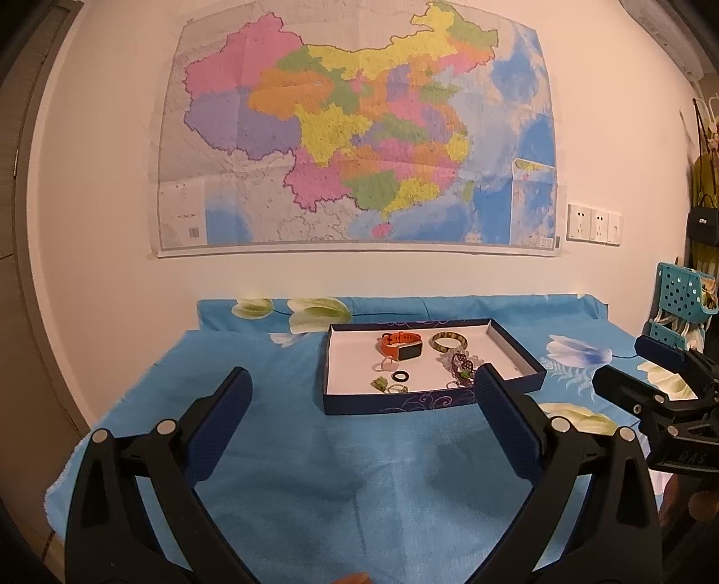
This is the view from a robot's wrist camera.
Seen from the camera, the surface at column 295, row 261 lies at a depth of 52.6 centimeters.
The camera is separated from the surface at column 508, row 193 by 49.5 centimeters.
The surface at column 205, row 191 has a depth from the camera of 47.5 centimeters.
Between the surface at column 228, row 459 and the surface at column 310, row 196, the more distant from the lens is the surface at column 310, row 196.
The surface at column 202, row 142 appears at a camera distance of 44.3 centimeters.
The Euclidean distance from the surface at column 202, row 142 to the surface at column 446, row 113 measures 49.6 centimeters.
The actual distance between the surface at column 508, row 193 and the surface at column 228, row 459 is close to 63.9 centimeters.
